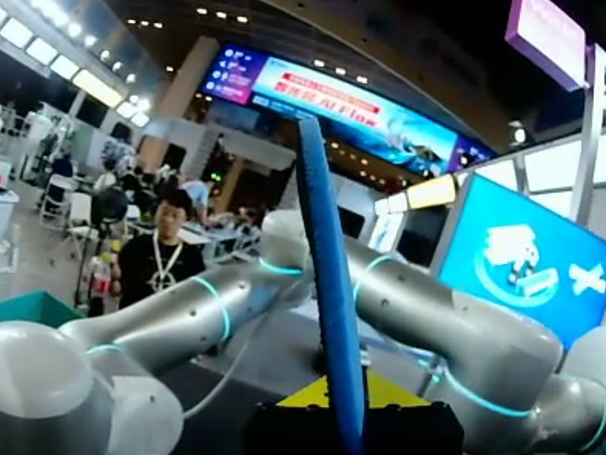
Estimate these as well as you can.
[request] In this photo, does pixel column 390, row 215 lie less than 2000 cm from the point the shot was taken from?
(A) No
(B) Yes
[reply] B
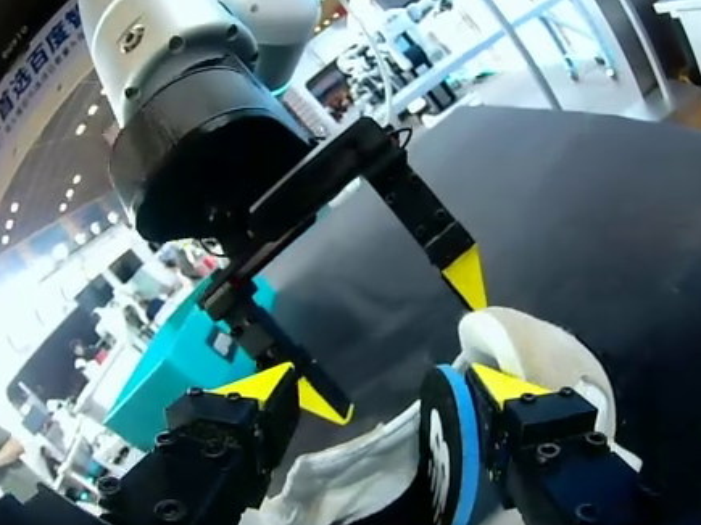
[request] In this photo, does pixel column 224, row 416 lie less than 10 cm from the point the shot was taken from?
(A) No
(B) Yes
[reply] B
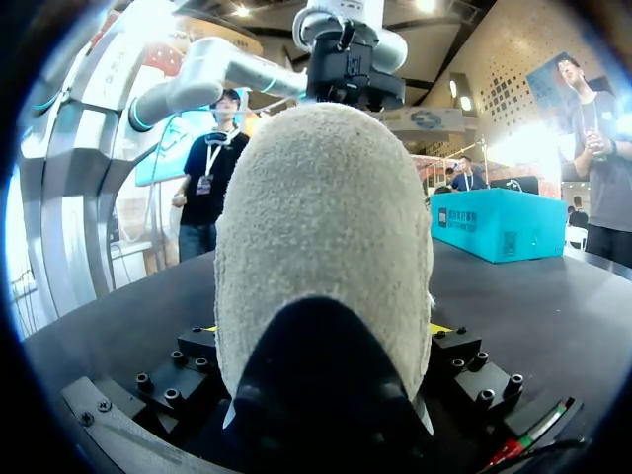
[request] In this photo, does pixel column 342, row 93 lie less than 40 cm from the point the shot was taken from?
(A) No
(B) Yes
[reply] B
